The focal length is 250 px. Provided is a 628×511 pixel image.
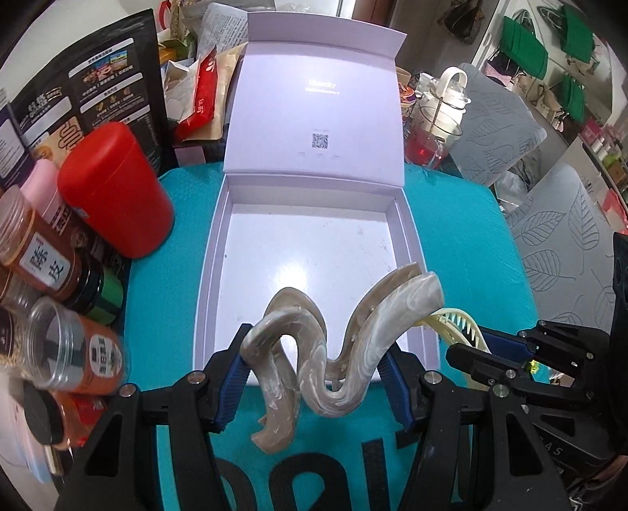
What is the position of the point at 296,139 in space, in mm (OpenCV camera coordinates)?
(-21, -138, 270)

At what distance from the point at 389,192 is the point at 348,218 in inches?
2.58

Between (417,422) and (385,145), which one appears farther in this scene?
(385,145)

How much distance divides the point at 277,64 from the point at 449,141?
0.981 ft

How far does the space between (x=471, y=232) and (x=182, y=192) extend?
458 mm

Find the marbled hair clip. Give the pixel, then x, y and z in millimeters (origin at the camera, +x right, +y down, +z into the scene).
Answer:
(358, 383), at (18, 52, 90)

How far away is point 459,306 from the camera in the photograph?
28.9cm

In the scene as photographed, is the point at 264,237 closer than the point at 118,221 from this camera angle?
No

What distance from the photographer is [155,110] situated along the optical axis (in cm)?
23.1

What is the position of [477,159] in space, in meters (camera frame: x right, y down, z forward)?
(0.490, -0.291, 0.579)

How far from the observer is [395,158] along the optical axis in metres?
0.288

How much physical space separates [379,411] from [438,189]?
35.2 centimetres

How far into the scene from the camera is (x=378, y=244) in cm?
31.3

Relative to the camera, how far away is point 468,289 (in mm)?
304

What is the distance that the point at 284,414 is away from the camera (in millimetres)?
99

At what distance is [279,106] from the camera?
264 millimetres

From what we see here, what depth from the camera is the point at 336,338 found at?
249mm

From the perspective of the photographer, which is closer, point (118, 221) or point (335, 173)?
point (118, 221)
